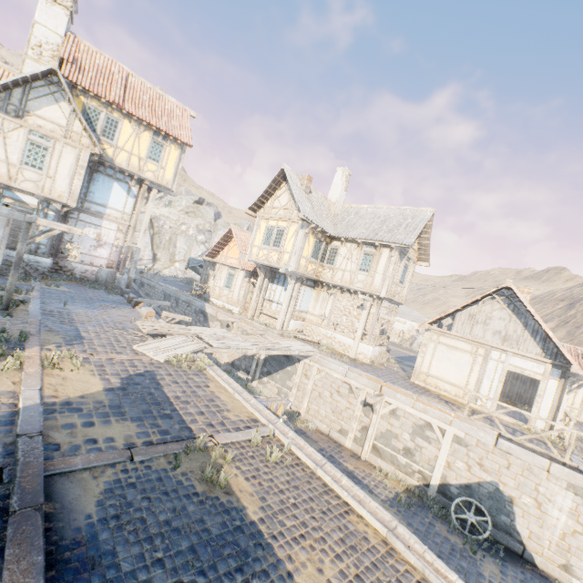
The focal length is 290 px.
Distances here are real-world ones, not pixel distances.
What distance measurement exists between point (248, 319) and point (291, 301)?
3.06m

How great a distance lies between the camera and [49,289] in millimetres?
13070

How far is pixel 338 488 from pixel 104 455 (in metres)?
3.71

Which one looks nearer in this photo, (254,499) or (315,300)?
(254,499)

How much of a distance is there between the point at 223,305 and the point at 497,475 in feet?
60.7

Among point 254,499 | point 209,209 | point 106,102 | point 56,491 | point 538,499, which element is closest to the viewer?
point 56,491

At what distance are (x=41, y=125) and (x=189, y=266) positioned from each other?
18370 mm

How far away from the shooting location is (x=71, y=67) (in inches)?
581

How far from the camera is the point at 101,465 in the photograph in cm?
407

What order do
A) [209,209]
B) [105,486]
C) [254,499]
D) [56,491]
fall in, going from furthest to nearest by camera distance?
[209,209]
[254,499]
[105,486]
[56,491]

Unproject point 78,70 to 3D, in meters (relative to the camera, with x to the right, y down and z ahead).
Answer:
(-10.94, -11.36, 14.99)

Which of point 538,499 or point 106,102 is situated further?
point 106,102

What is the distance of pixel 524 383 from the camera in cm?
1719

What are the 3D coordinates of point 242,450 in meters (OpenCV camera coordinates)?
(-0.90, 2.93, 5.37)

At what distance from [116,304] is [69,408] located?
9.80 meters

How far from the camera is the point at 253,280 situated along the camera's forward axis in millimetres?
21641

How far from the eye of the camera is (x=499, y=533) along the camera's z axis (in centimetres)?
984

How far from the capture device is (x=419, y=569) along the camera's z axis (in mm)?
3865

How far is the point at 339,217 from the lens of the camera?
20609 mm

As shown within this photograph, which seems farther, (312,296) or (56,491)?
(312,296)

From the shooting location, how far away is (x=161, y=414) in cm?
571

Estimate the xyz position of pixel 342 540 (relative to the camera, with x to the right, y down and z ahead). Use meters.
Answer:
(0.69, 3.41, 3.99)

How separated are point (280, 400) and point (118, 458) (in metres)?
4.98
